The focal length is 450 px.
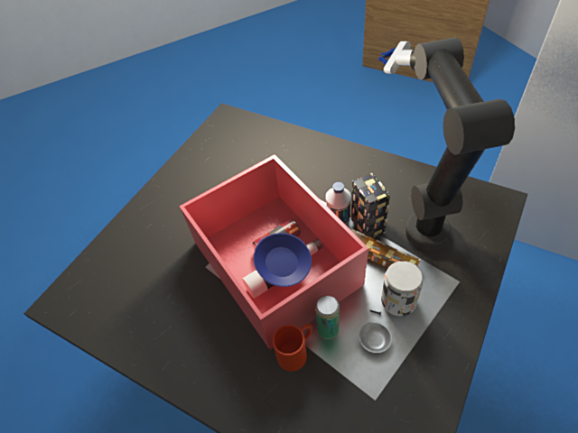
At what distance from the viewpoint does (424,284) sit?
1176mm

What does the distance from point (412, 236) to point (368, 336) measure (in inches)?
12.09

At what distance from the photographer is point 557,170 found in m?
1.89

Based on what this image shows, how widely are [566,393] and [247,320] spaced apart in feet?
4.87

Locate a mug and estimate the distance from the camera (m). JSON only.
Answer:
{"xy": [290, 344], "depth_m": 1.103}

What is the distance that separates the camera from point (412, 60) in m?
1.22

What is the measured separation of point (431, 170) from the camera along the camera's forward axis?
1419 mm

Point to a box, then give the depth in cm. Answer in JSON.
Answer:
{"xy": [369, 206], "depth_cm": 115.3}

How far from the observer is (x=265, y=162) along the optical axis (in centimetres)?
126.0

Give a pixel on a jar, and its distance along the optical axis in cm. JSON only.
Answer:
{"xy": [401, 288], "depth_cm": 103.6}

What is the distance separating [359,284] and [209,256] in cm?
39.6

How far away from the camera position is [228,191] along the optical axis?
1.25 metres

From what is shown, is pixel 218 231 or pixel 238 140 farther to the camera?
pixel 238 140

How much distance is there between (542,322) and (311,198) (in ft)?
4.83

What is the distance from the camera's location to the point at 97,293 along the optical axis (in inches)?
48.89

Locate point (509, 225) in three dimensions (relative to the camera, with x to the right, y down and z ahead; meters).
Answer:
(0.618, 0.024, 1.268)

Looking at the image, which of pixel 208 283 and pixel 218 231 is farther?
pixel 218 231

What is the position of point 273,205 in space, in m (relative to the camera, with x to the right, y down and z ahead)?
(-0.048, -0.034, 1.380)

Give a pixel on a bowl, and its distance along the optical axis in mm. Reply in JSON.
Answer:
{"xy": [375, 337], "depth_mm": 1095}

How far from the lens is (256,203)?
135.3 centimetres

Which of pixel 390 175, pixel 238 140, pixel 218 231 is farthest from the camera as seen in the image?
pixel 238 140
